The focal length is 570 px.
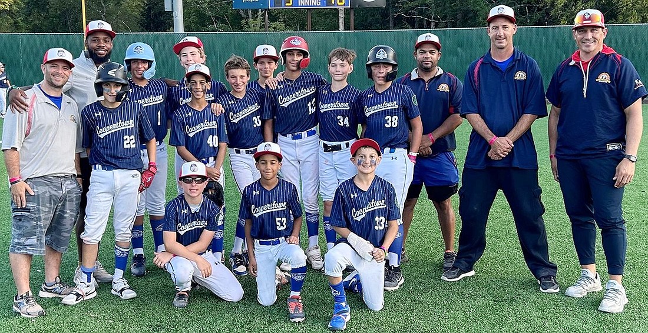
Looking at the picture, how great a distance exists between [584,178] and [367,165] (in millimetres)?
1602

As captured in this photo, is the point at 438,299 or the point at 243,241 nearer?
the point at 438,299

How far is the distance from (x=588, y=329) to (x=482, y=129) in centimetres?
161

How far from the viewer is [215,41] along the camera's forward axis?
18.3m

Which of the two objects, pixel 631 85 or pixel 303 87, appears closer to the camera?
pixel 631 85

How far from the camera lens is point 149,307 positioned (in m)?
4.24

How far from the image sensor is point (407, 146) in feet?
16.1

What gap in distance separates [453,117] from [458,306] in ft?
5.40

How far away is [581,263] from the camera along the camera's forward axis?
14.4 ft

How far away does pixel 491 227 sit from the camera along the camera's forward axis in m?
6.05

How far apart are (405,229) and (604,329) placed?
189 cm

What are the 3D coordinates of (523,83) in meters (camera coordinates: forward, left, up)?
(4.36, -1.52, 0.63)

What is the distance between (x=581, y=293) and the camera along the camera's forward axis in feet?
14.0

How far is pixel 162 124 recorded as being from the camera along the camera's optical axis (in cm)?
507

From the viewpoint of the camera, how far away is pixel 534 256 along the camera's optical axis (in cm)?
452

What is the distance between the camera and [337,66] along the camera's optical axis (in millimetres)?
4789

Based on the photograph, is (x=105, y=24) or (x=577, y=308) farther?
(x=105, y=24)

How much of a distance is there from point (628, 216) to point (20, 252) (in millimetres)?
5883

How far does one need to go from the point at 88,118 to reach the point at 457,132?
31.9 ft

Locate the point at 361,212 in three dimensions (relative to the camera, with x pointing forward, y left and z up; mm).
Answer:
(4223, -276, -341)

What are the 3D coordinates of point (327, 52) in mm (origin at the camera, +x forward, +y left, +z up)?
(18344, -104, 3674)
